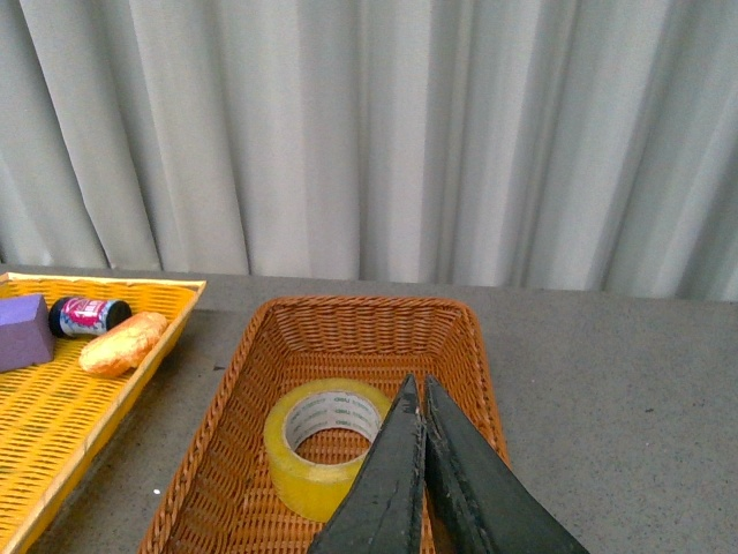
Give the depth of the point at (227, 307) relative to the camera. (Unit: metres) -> It's about 0.636 m away.
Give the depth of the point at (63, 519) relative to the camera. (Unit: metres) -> It's about 0.366 m away.
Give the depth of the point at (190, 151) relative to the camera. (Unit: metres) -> It's about 0.595 m away.
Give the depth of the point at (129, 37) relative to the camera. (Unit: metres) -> It's about 0.558 m away.
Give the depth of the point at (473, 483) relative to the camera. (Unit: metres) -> It's about 0.068 m away.
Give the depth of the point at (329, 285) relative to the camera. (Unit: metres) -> It's about 0.692 m away.
